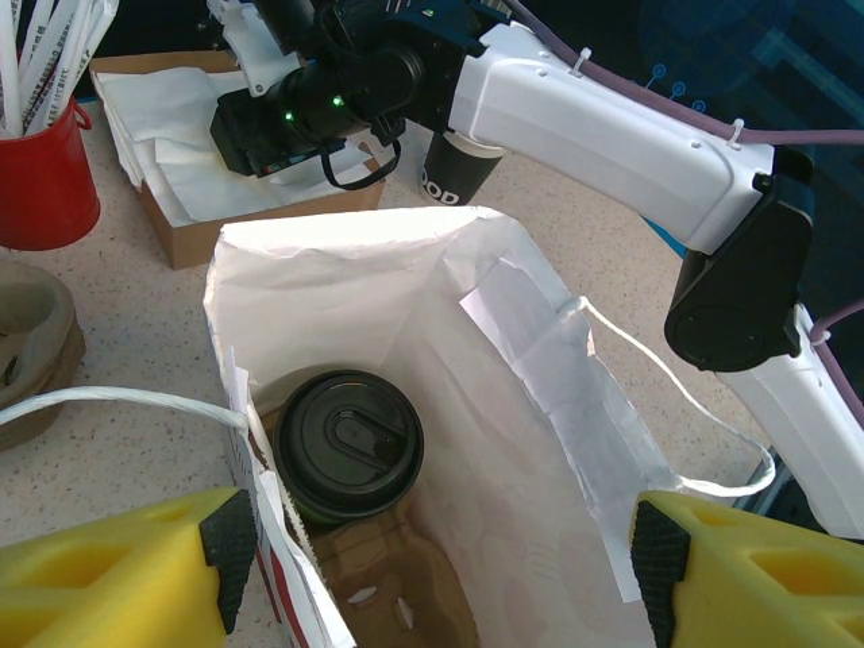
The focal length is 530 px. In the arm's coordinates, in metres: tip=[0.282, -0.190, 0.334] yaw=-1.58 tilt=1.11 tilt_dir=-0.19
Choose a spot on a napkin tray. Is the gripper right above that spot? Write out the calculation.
Napkin tray: at (189, 243)
Spot straight below the gripper: (270, 636)
Offset right in the image ≈ -0.121 m
Offset up in the image ≈ 0.276 m
Image right, in the arm's axes = (cos(yaw), sin(yaw)) = (cos(-1.58), sin(-1.58)) = (-0.009, -1.000)
Image up, in the arm's axes = (-sin(yaw), cos(yaw)) = (1.000, -0.009)
Move = offset right × image right + offset up × image up = -0.121 × (-0.009, -1.000) + 0.276 × (1.000, -0.009) = (0.277, 0.119) m
Goal = tip + move = (0.282, -0.190) + (0.277, 0.119) = (0.559, -0.071) m
Distance to move = √(0.277² + 0.119²) = 0.301 m
Lined up (within 0.02 m)? 0.301 ≥ 0.02, so no
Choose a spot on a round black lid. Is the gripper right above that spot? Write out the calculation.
Round black lid: at (348, 446)
Spot straight below the gripper: (270, 636)
Offset right in the image ≈ 0.015 m
Offset up in the image ≈ 0.086 m
Image right, in the arm's axes = (cos(yaw), sin(yaw)) = (cos(-1.58), sin(-1.58)) = (-0.009, -1.000)
Image up, in the arm's axes = (-sin(yaw), cos(yaw)) = (1.000, -0.009)
Move = offset right × image right + offset up × image up = 0.015 × (-0.009, -1.000) + 0.086 × (1.000, -0.009) = (0.086, -0.016) m
Goal = tip + move = (0.282, -0.190) + (0.086, -0.016) = (0.368, -0.206) m
Distance to move = √(0.086² + (-0.016)²) = 0.087 m
Lined up (within 0.02 m)? 0.087 ≥ 0.02, so no
